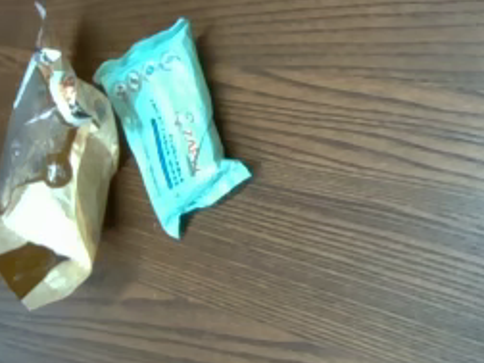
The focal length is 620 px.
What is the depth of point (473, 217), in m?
0.336
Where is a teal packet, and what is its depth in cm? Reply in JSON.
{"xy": [152, 81], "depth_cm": 40.9}
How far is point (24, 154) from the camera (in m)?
0.406
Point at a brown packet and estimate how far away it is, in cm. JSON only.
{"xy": [37, 241], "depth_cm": 41.5}
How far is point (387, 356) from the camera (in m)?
0.359
